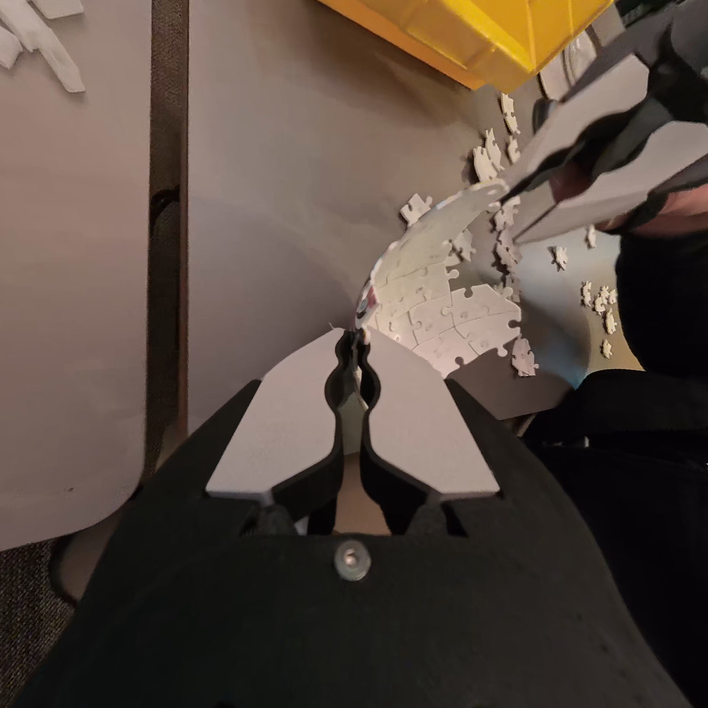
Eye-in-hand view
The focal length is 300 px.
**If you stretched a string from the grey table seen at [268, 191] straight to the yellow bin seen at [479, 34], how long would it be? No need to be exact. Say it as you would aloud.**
Nineteen centimetres.

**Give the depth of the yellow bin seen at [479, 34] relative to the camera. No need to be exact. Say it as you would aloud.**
Twenty-one centimetres.

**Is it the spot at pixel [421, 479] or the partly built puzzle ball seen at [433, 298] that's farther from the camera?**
The partly built puzzle ball seen at [433, 298].

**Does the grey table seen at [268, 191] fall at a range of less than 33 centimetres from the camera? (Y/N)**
Y.

